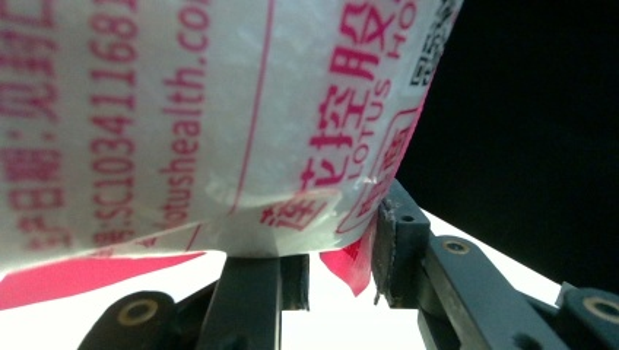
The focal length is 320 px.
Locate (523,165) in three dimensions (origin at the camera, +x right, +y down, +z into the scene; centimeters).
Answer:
(17.2, -0.8, 25.4)

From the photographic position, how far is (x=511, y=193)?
260 millimetres

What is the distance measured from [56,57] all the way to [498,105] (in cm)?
28.8

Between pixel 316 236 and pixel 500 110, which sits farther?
pixel 500 110

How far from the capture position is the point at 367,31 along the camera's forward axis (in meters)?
0.047

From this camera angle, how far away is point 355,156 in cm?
6.1

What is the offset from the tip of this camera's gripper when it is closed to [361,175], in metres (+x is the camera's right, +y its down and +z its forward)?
(0.001, -0.007, -0.049)

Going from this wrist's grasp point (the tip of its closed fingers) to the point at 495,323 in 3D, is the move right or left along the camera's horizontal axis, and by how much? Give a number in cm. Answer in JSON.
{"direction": "right", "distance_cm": 2.1}

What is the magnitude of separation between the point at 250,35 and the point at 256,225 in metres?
0.035

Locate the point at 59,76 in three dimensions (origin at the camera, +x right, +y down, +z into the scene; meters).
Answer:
(-0.030, -0.012, 0.038)

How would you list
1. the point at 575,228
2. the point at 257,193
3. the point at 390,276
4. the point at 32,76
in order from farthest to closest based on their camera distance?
the point at 575,228 → the point at 390,276 → the point at 257,193 → the point at 32,76

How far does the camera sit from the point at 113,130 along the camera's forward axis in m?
0.042

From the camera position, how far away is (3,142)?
0.039 m

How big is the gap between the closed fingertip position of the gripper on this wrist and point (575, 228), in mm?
238

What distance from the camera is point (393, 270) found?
0.077m

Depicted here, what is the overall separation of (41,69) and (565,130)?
0.990ft

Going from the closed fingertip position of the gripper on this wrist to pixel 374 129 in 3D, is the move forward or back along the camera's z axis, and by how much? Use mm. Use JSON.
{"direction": "back", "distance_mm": 54}

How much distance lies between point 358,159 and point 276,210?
19 millimetres

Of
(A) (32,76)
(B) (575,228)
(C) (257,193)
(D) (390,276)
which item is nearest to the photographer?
(A) (32,76)

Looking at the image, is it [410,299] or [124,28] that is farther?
[410,299]

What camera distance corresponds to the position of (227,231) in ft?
0.202

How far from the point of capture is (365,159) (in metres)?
0.063

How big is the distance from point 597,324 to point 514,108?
243 millimetres

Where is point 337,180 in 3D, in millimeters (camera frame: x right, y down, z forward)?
(6, 1, 63)

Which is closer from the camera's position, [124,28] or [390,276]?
[124,28]

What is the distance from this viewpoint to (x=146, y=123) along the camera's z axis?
4.3 cm
